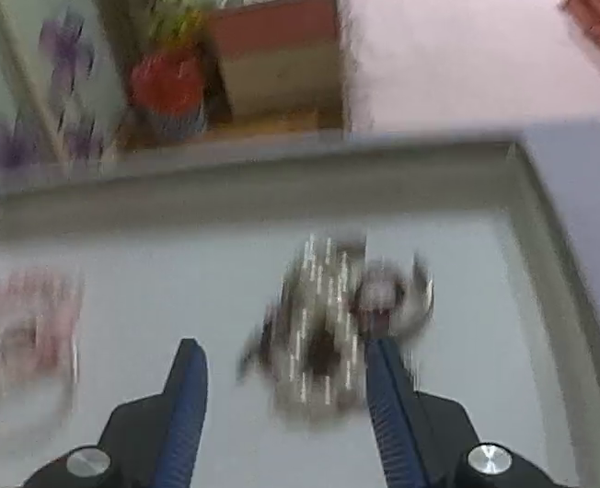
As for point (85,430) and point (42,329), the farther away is point (42,329).
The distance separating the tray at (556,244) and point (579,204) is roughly 7.3cm.
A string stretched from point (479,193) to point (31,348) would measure 23.8cm.
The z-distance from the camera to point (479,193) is 28.4cm.
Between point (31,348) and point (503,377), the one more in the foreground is point (503,377).
